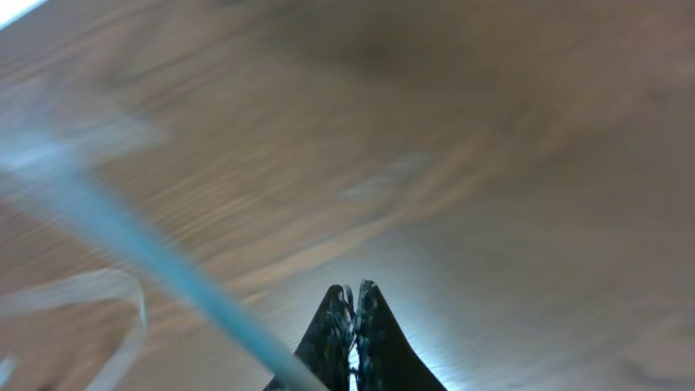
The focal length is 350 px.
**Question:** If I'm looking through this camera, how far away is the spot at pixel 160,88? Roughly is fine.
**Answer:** 33 cm

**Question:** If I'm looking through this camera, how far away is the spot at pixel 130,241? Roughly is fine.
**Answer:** 33 cm

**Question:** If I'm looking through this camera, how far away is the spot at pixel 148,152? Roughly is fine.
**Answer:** 33 cm

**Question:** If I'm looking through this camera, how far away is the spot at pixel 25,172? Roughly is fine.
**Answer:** 34 cm

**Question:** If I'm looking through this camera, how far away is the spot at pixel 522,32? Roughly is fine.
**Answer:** 29 cm

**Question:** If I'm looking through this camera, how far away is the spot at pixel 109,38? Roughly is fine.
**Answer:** 33 cm

